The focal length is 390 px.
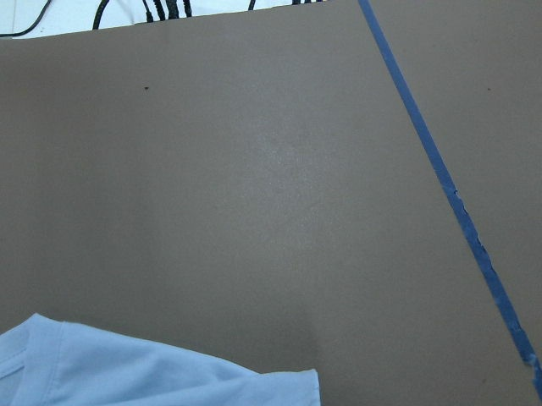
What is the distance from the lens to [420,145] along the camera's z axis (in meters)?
0.32

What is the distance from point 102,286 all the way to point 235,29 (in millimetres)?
255

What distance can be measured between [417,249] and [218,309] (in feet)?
0.47

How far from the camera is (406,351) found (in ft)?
0.80

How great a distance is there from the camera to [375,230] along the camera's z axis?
280 mm

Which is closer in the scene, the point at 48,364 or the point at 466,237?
the point at 48,364

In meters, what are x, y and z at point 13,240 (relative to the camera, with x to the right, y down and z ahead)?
(-0.176, 0.027, 0.266)

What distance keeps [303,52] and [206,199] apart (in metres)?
0.17

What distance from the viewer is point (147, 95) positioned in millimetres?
327

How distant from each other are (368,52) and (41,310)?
0.33m

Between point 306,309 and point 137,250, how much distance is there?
0.12m

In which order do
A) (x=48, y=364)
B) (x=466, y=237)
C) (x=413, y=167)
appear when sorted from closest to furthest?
(x=48, y=364), (x=466, y=237), (x=413, y=167)

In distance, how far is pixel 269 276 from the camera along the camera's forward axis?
262mm

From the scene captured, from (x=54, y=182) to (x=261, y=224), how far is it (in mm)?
155

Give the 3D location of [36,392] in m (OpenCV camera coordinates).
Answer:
(-0.136, 0.111, 0.226)

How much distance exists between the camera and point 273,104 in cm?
32.8

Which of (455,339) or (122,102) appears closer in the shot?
(455,339)

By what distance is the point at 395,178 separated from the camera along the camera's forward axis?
0.984 feet

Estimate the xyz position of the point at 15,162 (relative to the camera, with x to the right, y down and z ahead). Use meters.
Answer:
(-0.193, -0.029, 0.294)

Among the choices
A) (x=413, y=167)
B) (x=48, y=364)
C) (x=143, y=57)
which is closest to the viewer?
(x=48, y=364)

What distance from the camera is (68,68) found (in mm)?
337

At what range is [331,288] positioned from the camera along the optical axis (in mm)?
260

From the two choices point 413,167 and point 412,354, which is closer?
point 412,354
